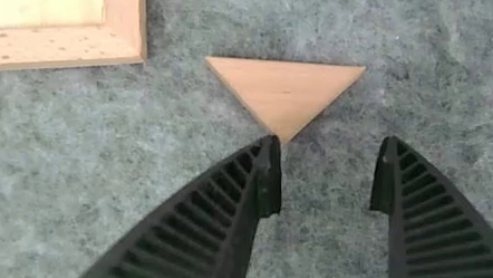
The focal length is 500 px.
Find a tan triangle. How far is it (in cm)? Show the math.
Position in the image: (283, 94)
Opposite edges: (280, 139), (285, 61)
Apparent size = √((285 - 280)² + (139 - 61)²) = 78 px
Real size ≈ 2.3 cm
Depth = focal length × real size / apparent size = 500 × 2.3 / 78 = 14.7 cm
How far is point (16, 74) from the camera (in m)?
0.15
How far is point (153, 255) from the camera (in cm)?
8.9
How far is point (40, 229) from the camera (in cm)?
14.0
